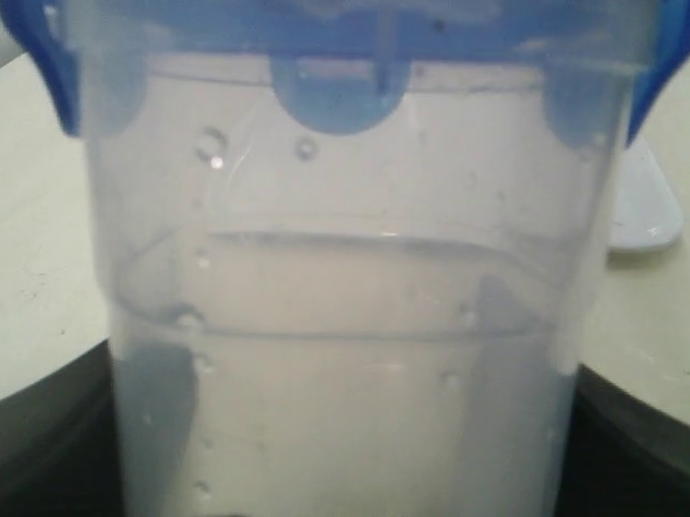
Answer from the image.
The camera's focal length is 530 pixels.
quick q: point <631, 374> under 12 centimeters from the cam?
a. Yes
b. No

b

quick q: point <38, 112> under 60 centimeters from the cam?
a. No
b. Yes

b

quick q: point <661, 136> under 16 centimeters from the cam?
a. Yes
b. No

b

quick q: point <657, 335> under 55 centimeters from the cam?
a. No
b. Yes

b

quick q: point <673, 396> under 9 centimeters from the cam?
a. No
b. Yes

a

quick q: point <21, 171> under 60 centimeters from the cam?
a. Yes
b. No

a

